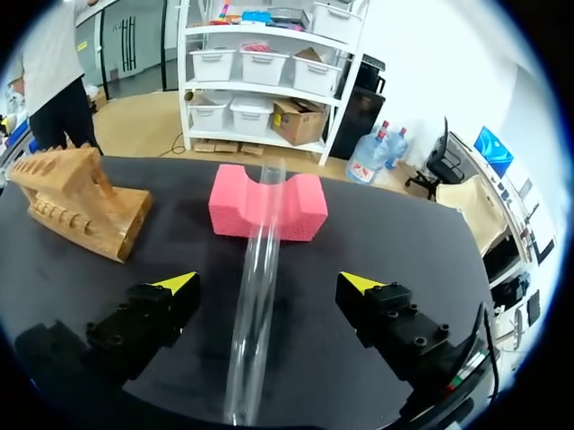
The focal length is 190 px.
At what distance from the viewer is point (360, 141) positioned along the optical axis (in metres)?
1.31

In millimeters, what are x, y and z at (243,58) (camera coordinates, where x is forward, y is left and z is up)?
(873, 191, 914)

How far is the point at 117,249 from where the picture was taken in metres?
0.10

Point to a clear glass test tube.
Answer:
(256,287)

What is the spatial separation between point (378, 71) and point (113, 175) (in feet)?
6.04

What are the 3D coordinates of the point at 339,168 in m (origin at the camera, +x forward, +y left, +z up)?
(1.547, -0.555, 0.345)

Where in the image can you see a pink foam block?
(306, 213)

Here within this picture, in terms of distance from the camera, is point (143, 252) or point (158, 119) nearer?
point (143, 252)

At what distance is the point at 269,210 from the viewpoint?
138mm

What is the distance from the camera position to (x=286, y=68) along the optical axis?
111.0cm

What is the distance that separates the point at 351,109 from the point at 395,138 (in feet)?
2.03

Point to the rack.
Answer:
(76, 200)

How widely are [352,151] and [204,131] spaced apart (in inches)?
50.46

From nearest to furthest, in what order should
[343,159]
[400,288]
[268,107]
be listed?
[400,288] < [268,107] < [343,159]

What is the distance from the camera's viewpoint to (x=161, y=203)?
15.5 cm

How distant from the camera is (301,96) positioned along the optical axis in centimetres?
107.8

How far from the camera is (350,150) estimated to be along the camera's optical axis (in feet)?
5.13

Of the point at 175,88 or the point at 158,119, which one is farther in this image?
the point at 175,88

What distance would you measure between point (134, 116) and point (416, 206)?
2893 millimetres

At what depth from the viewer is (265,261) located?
4.26 inches
